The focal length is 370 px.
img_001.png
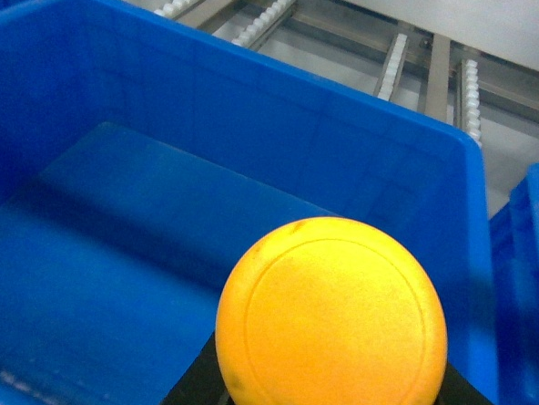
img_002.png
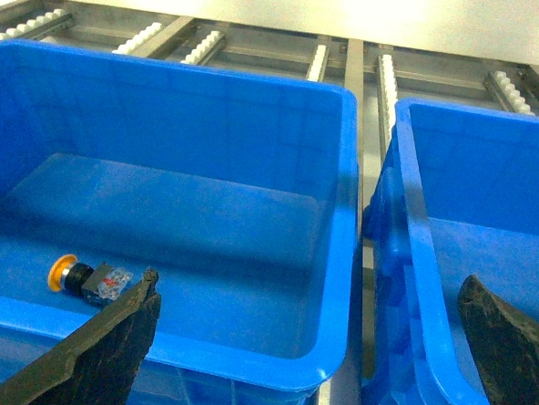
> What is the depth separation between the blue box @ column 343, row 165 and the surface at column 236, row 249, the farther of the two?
around 0.130 metres
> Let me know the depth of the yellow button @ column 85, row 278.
around 0.361 metres
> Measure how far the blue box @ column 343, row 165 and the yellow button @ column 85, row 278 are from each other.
around 0.270 metres
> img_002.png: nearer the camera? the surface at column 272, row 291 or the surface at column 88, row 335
the surface at column 88, row 335
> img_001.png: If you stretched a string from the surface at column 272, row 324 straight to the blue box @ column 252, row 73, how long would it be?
around 0.318 metres
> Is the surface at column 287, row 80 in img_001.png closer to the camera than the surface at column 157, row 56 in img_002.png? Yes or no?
yes
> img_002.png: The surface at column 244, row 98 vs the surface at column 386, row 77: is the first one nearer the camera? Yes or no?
yes
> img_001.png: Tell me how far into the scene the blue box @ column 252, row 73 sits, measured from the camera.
around 0.347 metres
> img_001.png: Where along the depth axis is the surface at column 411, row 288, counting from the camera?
around 0.064 metres
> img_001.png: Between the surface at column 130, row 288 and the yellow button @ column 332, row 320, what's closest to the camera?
the yellow button @ column 332, row 320
